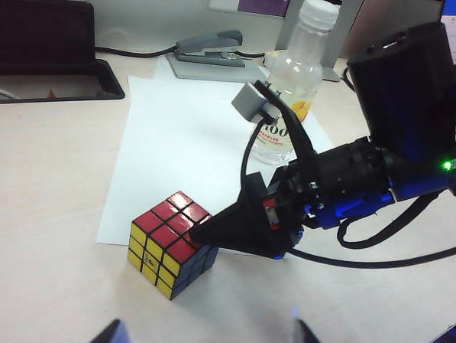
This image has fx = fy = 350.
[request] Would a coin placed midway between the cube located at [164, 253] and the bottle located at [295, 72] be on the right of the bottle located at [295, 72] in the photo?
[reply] no
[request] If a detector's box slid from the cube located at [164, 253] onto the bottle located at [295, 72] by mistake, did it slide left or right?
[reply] right
